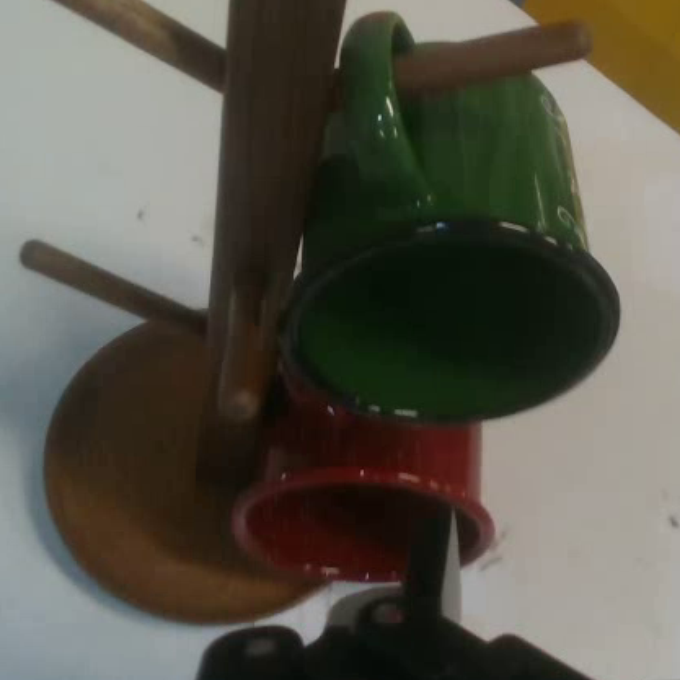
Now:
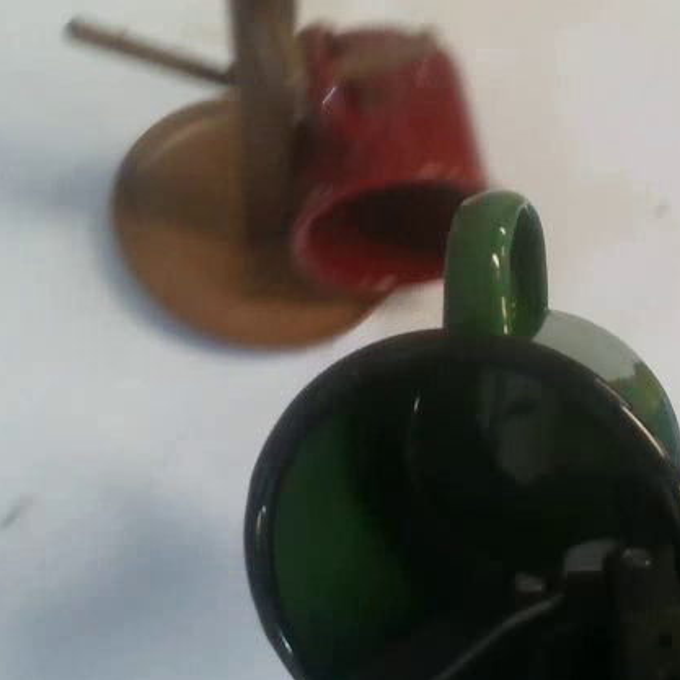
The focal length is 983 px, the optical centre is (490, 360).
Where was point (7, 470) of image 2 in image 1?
out of view
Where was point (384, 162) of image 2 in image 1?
[350, 461]
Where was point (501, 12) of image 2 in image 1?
hidden
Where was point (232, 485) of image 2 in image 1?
out of view
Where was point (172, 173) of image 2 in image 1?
[132, 389]
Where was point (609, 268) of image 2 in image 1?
[598, 583]
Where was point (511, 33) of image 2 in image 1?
hidden
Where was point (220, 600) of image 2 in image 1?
out of view
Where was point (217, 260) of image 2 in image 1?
[153, 498]
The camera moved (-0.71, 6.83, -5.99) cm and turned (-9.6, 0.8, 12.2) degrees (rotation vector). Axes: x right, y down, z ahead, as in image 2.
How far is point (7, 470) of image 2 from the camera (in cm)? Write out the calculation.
In image 1: out of view, so can't triangulate
Estimated depth ≈ 45.3 cm
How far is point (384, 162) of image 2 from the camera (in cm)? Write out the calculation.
In image 1: (350, 461)
Lens distortion: small
Corrected for the turn = (350, 461) rotated by (9.6, -0.8, -12.2) degrees = (344, 326)
Shift in y = 326 - 162 = 164 px
Pixels from centre = 326 - 360 = -34 px
Depth = (focal length · move down - pixels from centre · move ahead) / shift = (983 · 6.83 - (-34) · (-5.99)) / 164 = (6713.89 - 203.66) / 164 = 6510.23 / 164 = 39.7 cm
